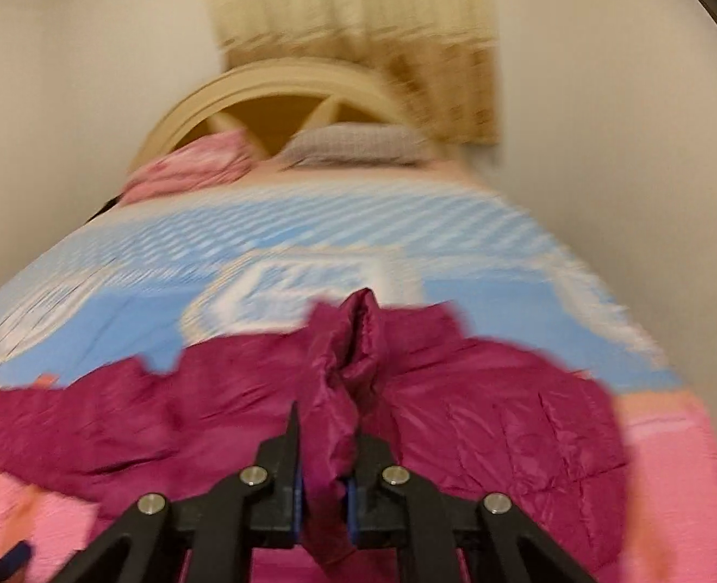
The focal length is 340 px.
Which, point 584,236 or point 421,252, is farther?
point 584,236

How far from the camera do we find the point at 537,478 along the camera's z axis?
0.662ft

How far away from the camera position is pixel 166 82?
1.325 metres

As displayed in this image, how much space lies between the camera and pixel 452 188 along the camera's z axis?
100.8cm

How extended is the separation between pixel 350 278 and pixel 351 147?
0.958 m

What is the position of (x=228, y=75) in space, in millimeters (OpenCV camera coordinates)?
(-608, -1116, 1339)

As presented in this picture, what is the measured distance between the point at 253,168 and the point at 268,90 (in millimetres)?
438

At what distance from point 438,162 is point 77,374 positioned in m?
1.519

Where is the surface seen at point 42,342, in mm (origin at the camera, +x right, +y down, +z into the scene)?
(-513, 66, 358)

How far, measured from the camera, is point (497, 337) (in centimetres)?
37.2

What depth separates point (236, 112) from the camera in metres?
1.444

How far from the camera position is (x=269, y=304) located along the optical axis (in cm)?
43.8

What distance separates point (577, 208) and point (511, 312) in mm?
1553

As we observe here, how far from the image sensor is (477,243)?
2.051 feet

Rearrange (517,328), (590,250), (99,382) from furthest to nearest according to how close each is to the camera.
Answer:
(590,250) → (517,328) → (99,382)

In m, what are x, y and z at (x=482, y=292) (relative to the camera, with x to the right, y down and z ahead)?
(0.182, -0.002, 0.463)

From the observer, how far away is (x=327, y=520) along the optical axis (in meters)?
0.073

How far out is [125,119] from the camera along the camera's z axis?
1.394 m

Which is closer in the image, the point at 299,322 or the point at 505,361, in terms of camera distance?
the point at 505,361

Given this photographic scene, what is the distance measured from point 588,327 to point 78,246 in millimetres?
1235

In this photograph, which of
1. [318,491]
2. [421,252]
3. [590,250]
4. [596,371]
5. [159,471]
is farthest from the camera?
[590,250]

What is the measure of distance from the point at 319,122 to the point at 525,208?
1215 millimetres

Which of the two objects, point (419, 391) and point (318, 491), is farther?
point (419, 391)
